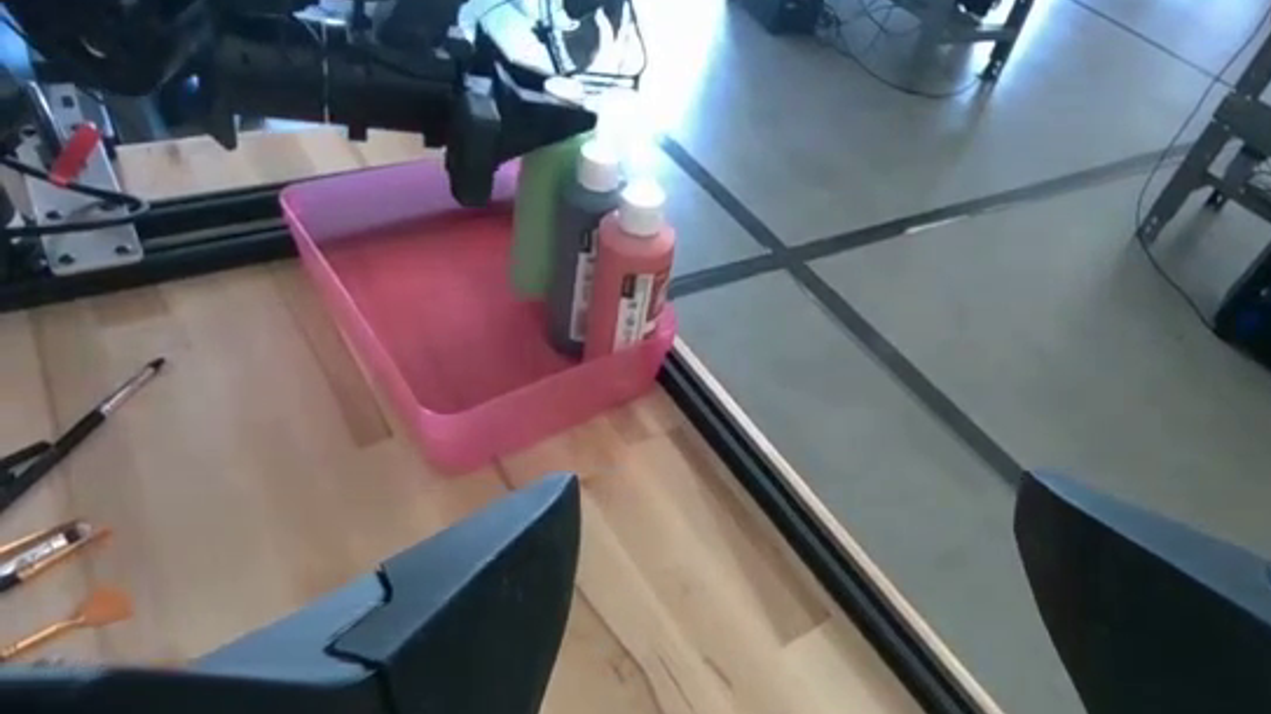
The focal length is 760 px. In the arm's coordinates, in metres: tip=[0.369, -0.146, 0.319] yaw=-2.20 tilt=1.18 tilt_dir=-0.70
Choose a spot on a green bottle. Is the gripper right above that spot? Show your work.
Green bottle: at (548, 218)
Going straight down, the gripper lands: below the image
Gap right in the image ≈ -0.112 m
Gap up in the image ≈ 0.383 m
Image right, in the arm's axes = (cos(yaw), sin(yaw)) = (cos(-2.20), sin(-2.20)) = (-0.589, -0.808)
Image up, in the arm's axes = (-sin(yaw), cos(yaw)) = (0.808, -0.589)
Move = gap right · image right + gap up · image up = -0.112 · (-0.589, -0.808) + 0.383 · (0.808, -0.589) = (0.375, -0.135) m
Target = tip + move = (0.369, -0.146) + (0.375, -0.135) = (0.744, -0.281) m
Distance to move = √(0.375² + (-0.135)²) = 0.399 m
Lined up (within 0.02 m)? 0.399 ≥ 0.02, so no
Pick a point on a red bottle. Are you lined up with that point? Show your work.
Red bottle: at (635, 282)
Going straight down, the gripper lands: below the image
Gap right in the image ≈ -0.047 m
Gap up in the image ≈ 0.322 m
Image right, in the arm's axes = (cos(yaw), sin(yaw)) = (cos(-2.20), sin(-2.20)) = (-0.589, -0.808)
Image up, in the arm's axes = (-sin(yaw), cos(yaw)) = (0.808, -0.589)
Move = gap right · image right + gap up · image up = -0.047 · (-0.589, -0.808) + 0.322 · (0.808, -0.589) = (0.288, -0.152) m
Target = tip + move = (0.369, -0.146) + (0.288, -0.152) = (0.657, -0.298) m
Distance to move = √(0.288² + (-0.152)²) = 0.326 m
Lined up (within 0.02 m)? 0.326 ≥ 0.02, so no
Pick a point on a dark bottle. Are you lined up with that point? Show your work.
Dark bottle: at (586, 282)
Going straight down, the gripper lands: below the image
Gap right in the image ≈ -0.081 m
Gap up in the image ≈ 0.352 m
Image right, in the arm's axes = (cos(yaw), sin(yaw)) = (cos(-2.20), sin(-2.20)) = (-0.589, -0.808)
Image up, in the arm's axes = (-sin(yaw), cos(yaw)) = (0.808, -0.589)
Move = gap right · image right + gap up · image up = -0.081 · (-0.589, -0.808) + 0.352 · (0.808, -0.589) = (0.332, -0.142) m
Target = tip + move = (0.369, -0.146) + (0.332, -0.142) = (0.701, -0.288) m
Distance to move = √(0.332² + (-0.142)²) = 0.361 m
Lined up (within 0.02 m)? 0.361 ≥ 0.02, so no
